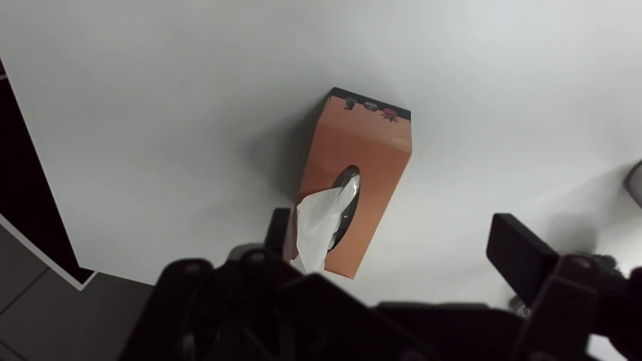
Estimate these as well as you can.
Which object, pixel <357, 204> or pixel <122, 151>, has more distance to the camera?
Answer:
Pixel <122, 151>.
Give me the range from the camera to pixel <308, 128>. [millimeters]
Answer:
About 563 mm.
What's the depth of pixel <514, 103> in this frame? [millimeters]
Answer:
About 492 mm.
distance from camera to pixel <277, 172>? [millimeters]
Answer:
About 622 mm.
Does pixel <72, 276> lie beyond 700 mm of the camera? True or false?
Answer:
True.
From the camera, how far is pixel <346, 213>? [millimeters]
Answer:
About 499 mm.
